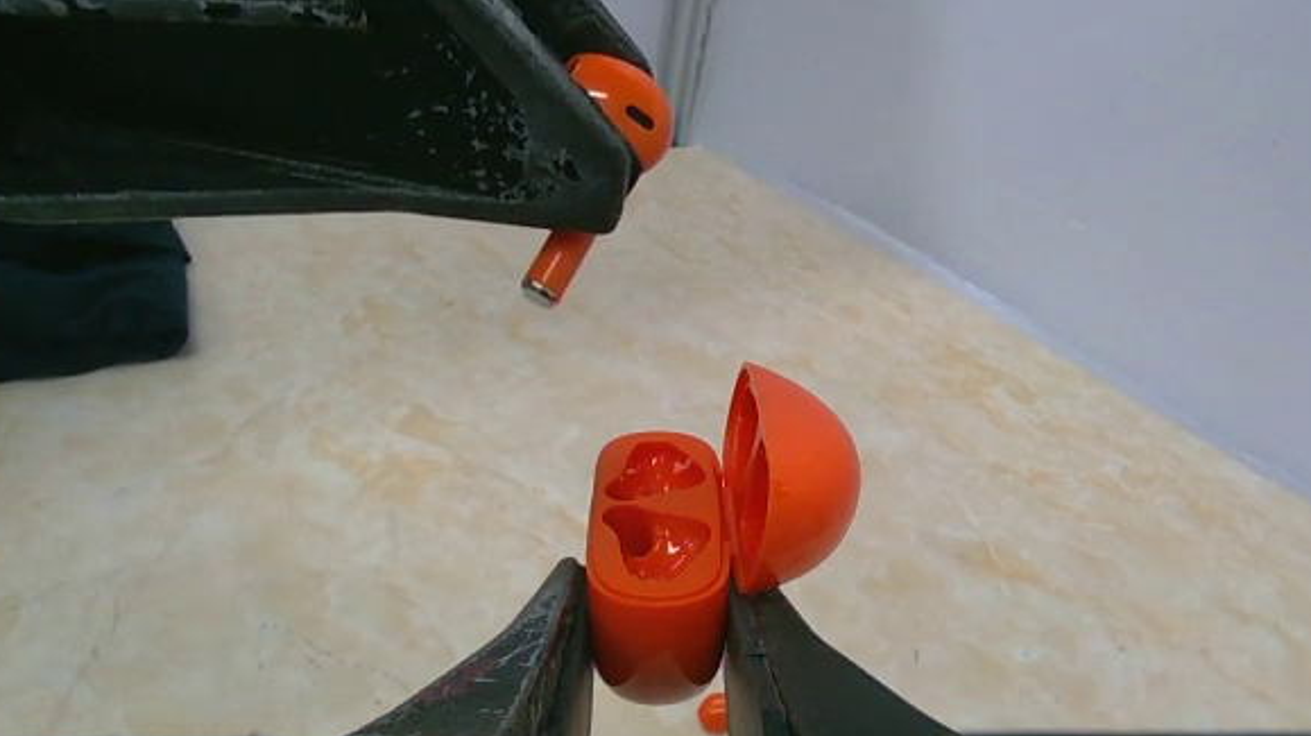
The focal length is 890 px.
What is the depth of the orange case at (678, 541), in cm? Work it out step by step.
Actual size ~ 4.7 cm
Endpoints: (593, 631), (816, 396)
Size in the image = sqrt((816 - 593)**2 + (631 - 396)**2) = 324 px
Distance from the camera = focal length * actual size / size in the image = 890 * 4.7 / 324 = 12.9 cm
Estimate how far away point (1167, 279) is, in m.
0.619
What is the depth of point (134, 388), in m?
0.460
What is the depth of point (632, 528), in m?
0.132
